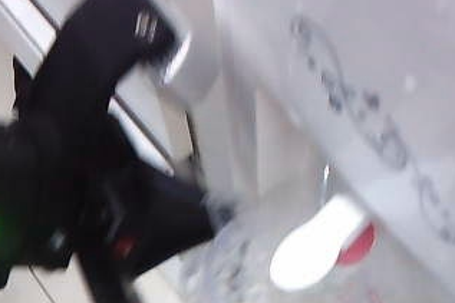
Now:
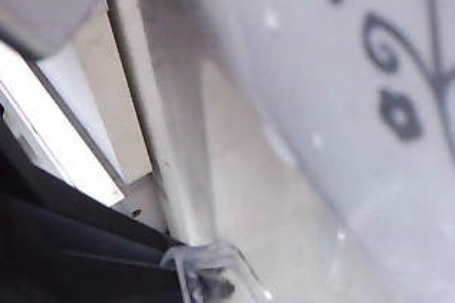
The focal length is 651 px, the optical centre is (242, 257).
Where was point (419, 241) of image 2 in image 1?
[344, 142]
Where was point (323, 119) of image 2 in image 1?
[308, 100]
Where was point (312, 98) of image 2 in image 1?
[304, 92]
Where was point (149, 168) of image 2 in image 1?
[192, 149]
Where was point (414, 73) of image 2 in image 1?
[334, 84]
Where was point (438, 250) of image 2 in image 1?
[349, 144]
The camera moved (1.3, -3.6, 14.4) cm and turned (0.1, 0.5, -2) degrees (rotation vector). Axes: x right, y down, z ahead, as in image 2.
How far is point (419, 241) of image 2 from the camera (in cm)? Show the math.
Match in image 1: (344, 142)
Lens distortion: small
Corrected for the turn = (344, 142) rotated by (-0.1, -0.5, 2) degrees = (342, 147)
Shift in y = 147 - 241 = -94 px
Pixels from centre = 147 - 257 = -110 px
Depth = (focal length * move down - pixels from centre * move ahead) / shift = (651 * (-3.6) - (-110) * 14.4) / (-94) = (-2343.6 - (-1584)) / (-94) = -759.6 / (-94) = 8.1 cm
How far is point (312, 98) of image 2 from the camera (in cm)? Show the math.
Match in image 1: (304, 92)
Lens distortion: small
Corrected for the turn = (304, 92) rotated by (-0.1, -0.5, 2) degrees = (304, 96)
Shift in x = 304 - 312 = -8 px, too small to triangulate
Depth by eye ≈ 8.3 cm
